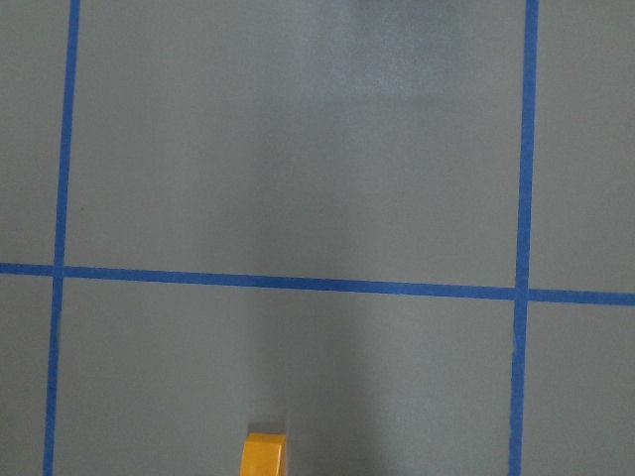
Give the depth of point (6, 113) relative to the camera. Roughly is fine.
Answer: 0.42 m
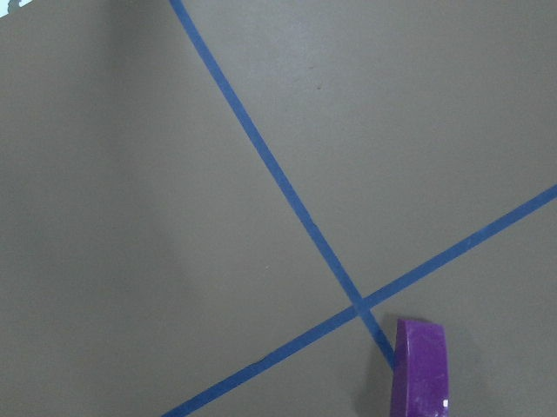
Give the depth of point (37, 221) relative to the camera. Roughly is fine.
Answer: 0.36 m
